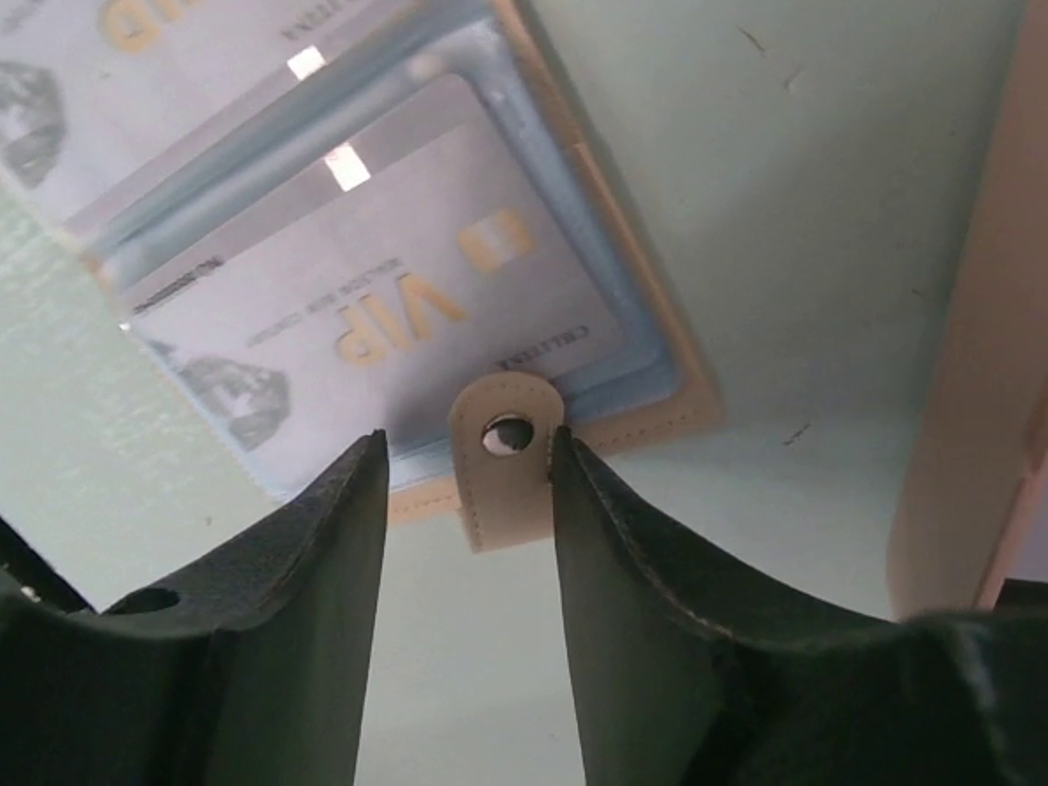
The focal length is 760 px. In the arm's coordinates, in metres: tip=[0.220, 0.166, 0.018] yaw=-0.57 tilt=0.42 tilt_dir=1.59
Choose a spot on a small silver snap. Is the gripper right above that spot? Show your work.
Small silver snap: pixel (509, 432)
Where the gripper would land: (468, 449)
Error right in the picture ≈ 0.009 m
Error up in the picture ≈ 0.006 m
Picture right, in the arm's axes = (cos(yaw), sin(yaw)) = (cos(-0.57), sin(-0.57)) = (0.842, -0.540)
Picture up, in the arm's axes = (-sin(yaw), cos(yaw)) = (0.540, 0.842)
Move = error right * picture right + error up * picture up = 0.009 * (0.842, -0.540) + 0.006 * (0.540, 0.842) = (0.011, 0.000) m
New position = tip + move = (0.220, 0.166) + (0.011, 0.000) = (0.231, 0.166) m
Distance to move = sqrt(0.011^2 + 0.000^2) = 0.011 m
Lined up (within 0.02 m)? 0.011 < 0.02, so yes
